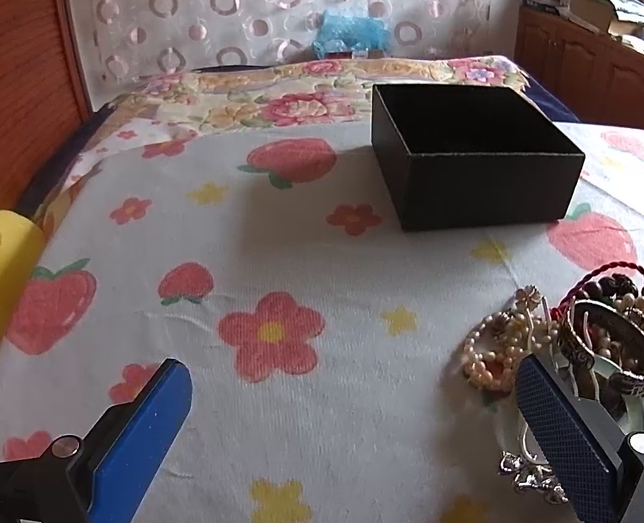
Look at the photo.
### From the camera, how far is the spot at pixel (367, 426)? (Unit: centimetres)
It's about 16.5 cm away.

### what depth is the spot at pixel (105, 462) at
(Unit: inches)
The depth is 2.6 in.

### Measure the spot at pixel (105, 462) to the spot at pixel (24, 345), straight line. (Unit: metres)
Approximately 0.198 m.

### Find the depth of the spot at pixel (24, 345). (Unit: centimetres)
Approximately 20.0 cm.

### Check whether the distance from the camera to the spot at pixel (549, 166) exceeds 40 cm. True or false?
false

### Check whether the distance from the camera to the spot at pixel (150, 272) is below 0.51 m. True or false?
true

